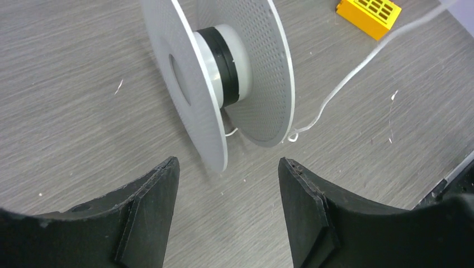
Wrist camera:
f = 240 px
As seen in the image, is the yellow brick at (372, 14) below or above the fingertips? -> Above
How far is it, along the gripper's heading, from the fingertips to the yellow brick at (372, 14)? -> Roughly 0.355 m
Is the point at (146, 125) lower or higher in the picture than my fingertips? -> Higher
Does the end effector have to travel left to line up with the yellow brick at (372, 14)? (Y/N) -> N
